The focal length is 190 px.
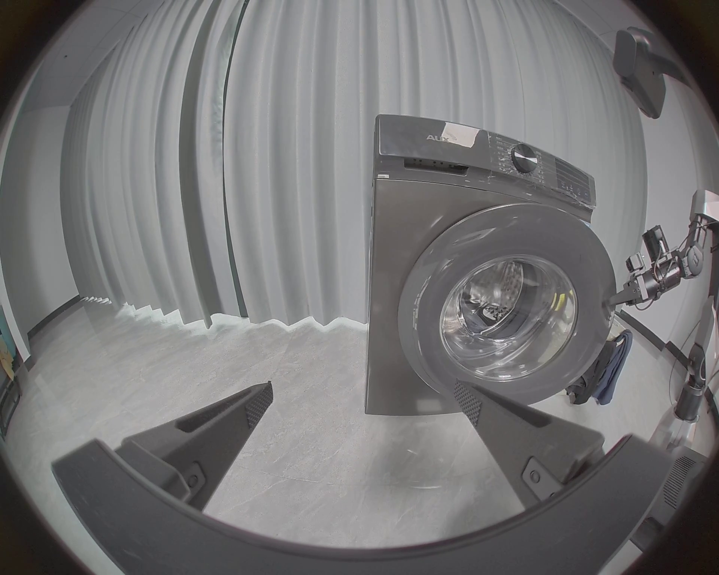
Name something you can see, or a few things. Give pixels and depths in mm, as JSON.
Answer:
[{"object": "pleated curtain", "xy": [224, 188], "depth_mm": 783}]

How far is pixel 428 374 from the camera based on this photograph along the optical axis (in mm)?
479

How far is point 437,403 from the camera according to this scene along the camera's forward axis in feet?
1.856

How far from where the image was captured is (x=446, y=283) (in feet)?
1.244

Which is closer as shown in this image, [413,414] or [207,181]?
[413,414]

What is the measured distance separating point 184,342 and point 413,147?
139.9 centimetres

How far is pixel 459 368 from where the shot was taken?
18.57 inches

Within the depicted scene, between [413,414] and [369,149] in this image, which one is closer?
[413,414]

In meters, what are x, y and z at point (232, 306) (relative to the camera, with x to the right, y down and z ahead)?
(-0.784, 0.119, 1.080)

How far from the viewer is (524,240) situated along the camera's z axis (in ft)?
1.102

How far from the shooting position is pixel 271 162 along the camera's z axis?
75.0 cm

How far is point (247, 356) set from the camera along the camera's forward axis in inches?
33.94

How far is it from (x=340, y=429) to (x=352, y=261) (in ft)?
2.414

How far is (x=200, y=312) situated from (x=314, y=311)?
0.676 meters

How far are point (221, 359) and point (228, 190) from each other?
84.0cm

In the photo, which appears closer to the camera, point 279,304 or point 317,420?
point 317,420

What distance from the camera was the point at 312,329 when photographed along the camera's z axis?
1109 mm

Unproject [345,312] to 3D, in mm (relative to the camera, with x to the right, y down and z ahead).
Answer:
(-80, 145, 1111)
